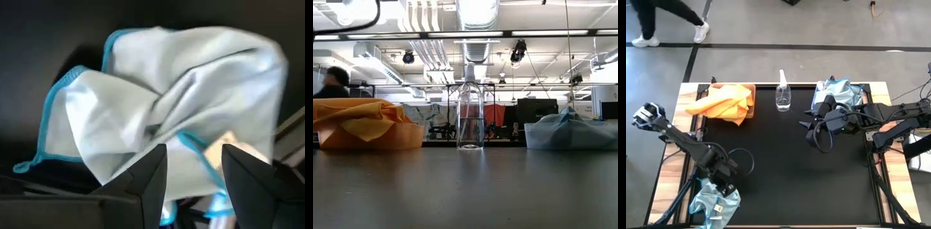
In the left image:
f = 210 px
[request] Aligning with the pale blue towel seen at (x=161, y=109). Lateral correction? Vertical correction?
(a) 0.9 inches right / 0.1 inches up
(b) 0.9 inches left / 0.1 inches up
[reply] (b) 0.9 inches left / 0.1 inches up
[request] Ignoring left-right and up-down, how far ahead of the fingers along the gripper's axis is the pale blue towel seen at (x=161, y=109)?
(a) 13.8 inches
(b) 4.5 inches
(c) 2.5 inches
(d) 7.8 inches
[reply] (c) 2.5 inches
